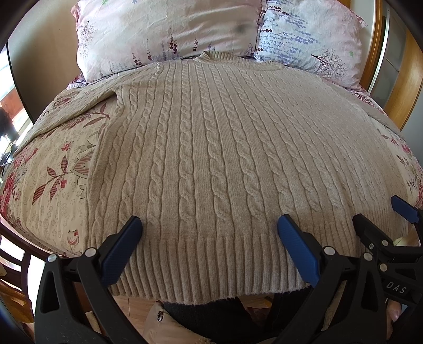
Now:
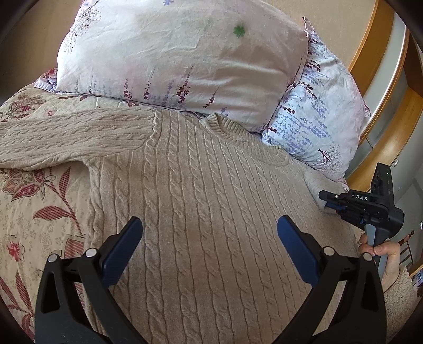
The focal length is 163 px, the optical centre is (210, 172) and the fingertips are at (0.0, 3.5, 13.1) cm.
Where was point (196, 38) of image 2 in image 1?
[164, 11]
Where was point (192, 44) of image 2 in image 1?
[163, 16]
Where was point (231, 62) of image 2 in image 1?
[196, 14]
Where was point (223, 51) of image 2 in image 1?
[186, 10]
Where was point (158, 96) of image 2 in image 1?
[158, 55]
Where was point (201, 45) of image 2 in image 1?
[169, 14]
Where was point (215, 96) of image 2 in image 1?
[197, 39]
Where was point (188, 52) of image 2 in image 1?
[163, 21]
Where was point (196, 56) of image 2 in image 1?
[169, 21]
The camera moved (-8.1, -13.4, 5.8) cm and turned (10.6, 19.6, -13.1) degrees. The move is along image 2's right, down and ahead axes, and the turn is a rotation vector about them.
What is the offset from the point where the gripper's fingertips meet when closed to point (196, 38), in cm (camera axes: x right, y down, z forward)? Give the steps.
Match in image 1: (164, 11)
Lens distortion: noticeable, but triangulation still works here
With the camera's turn undone = (164, 11) rotated by (-10.6, -19.6, 13.1) degrees = (145, 36)
Disparity in x = 145 - 196 = -51 px
Pixels from centre = 145 - 210 = -65 px
Depth = (focal length * move right - pixels from centre * move ahead) / disparity = (163 * (-8.1) - (-65) * 5.8) / (-51) = (-1320.3 - (-377)) / (-51) = -943.3 / (-51) = 18.5 cm
Right of the camera ~ -2.2 cm
Down from the camera ~ -20.5 cm
Offset = (right, down, depth) - fingertips = (-2.2, -20.5, 18.5) - (0.0, 3.5, 13.1) = (-2.2, -24.0, 5.4) cm
Would the fingertips close on that exact spot? no
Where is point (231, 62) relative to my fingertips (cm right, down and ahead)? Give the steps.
Match in image 1: (196, 14)
Lens distortion: too large to triangulate
Depth by eye ~ 23.2 cm
Right of the camera ~ 3.6 cm
Down from the camera ~ -18.9 cm
Offset = (right, down, depth) - fingertips = (3.6, -18.9, 23.2) - (0.0, 3.5, 13.1) = (3.6, -22.4, 10.1) cm
Would the fingertips close on that exact spot? no
